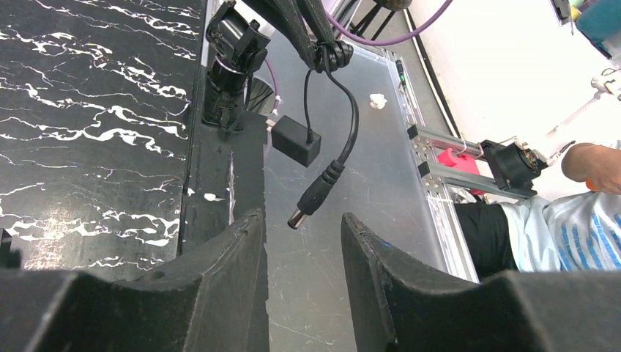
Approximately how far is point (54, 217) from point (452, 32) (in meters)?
3.10

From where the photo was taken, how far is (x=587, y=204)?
80.4 centimetres

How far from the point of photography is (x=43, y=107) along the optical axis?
0.41 metres

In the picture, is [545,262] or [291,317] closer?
[291,317]

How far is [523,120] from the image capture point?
2.07m

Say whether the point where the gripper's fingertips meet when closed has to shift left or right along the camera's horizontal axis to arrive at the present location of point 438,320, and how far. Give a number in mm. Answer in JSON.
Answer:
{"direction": "right", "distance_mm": 22}

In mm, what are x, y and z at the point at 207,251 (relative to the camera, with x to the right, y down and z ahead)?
(-29, 21, 93)

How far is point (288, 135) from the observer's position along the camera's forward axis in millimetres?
314

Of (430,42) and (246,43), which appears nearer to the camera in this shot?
(246,43)

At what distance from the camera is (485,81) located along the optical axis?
2359 mm

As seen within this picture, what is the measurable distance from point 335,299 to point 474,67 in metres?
2.59

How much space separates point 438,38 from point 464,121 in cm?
89.9

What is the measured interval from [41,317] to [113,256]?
1.320 ft

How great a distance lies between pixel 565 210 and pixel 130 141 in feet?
3.36

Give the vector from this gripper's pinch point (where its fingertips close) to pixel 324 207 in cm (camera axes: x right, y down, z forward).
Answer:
(3.6, 3.3, 40.4)

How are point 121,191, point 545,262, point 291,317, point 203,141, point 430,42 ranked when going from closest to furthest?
1. point 121,191
2. point 291,317
3. point 203,141
4. point 545,262
5. point 430,42

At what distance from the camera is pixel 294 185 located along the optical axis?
0.55 metres

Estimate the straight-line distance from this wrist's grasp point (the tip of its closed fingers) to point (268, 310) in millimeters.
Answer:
322

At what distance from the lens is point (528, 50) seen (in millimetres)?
2122

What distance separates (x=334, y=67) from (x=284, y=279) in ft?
1.14

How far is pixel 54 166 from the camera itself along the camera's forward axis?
1.264 feet

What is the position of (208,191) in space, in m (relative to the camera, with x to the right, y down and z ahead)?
(-0.143, 0.018, 0.469)

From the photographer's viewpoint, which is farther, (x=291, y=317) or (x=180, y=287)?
(x=291, y=317)

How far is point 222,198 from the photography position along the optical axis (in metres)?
0.47

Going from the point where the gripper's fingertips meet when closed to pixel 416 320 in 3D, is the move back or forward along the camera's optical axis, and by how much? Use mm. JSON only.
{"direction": "back", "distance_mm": 99}

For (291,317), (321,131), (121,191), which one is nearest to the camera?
(121,191)

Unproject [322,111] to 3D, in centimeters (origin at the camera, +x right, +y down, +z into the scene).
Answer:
(3.8, -14.5, 67.9)
